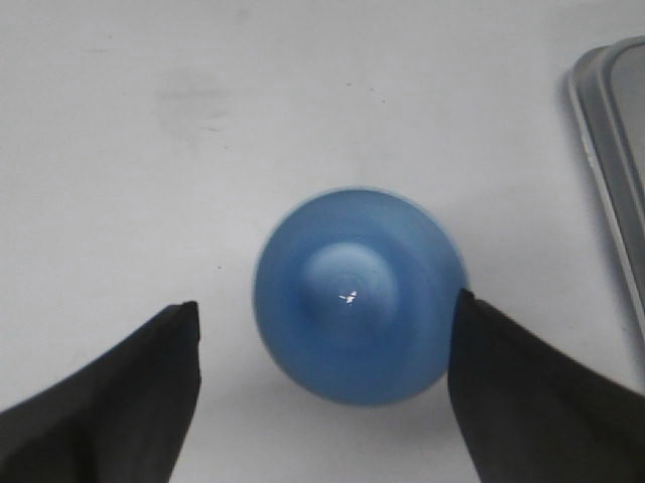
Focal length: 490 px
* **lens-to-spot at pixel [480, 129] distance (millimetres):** 265
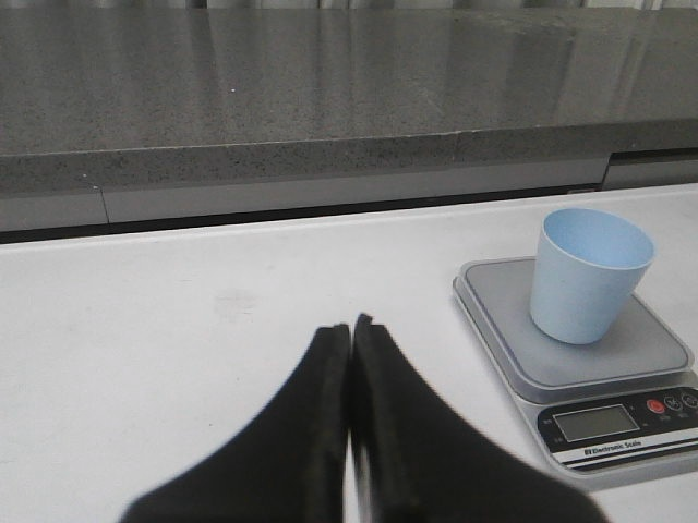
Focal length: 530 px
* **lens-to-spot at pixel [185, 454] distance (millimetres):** 356
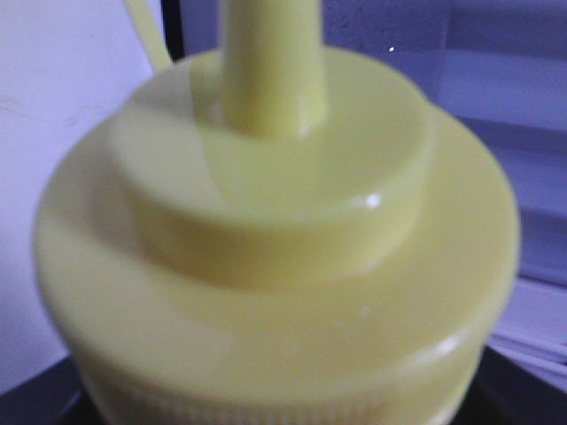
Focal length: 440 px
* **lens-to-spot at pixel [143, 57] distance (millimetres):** 298
